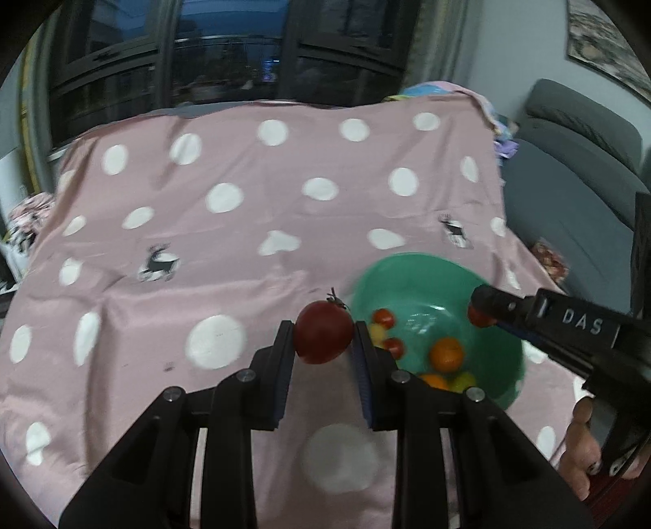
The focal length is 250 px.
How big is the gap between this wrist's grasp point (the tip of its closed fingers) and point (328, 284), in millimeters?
176

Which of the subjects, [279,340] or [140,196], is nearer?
[279,340]

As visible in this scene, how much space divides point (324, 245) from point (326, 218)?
0.081 meters

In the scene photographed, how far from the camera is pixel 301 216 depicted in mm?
450

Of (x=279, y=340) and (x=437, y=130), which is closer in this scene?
(x=279, y=340)

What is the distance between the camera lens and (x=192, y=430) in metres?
0.061

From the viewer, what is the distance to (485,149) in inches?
20.15

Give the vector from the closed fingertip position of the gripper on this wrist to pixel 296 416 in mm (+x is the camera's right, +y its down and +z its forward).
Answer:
(-28, 107, 75)

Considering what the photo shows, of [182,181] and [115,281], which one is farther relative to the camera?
[182,181]

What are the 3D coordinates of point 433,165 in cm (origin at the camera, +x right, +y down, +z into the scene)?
(25.6, -24.4, 52.5)

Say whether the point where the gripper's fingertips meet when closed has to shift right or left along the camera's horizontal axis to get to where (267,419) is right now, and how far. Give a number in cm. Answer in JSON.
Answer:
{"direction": "left", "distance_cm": 1.8}

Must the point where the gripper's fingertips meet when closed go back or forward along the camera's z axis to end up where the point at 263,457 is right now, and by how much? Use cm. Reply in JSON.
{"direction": "forward", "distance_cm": 4.0}

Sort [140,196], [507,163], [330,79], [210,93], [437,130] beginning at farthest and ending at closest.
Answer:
[330,79], [210,93], [507,163], [437,130], [140,196]

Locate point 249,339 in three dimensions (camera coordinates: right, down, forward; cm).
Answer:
(-8.7, 8.3, 26.6)

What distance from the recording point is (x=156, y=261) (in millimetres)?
328

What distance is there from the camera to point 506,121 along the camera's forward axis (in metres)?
0.725

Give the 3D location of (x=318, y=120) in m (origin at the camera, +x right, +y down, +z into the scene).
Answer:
(-0.019, -0.355, 0.532)

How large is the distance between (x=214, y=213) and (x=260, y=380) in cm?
41.5

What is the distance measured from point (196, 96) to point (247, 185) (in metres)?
0.868

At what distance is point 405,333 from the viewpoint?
29.4cm

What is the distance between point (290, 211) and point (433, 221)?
1.022 feet

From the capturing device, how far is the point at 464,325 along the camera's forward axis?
29.9 cm

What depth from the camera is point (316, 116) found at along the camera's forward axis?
1.745 feet

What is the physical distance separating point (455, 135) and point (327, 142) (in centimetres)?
32.4

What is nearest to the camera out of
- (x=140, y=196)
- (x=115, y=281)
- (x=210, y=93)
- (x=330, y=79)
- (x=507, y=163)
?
(x=115, y=281)

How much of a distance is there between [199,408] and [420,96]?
753mm

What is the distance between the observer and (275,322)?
0.275 meters
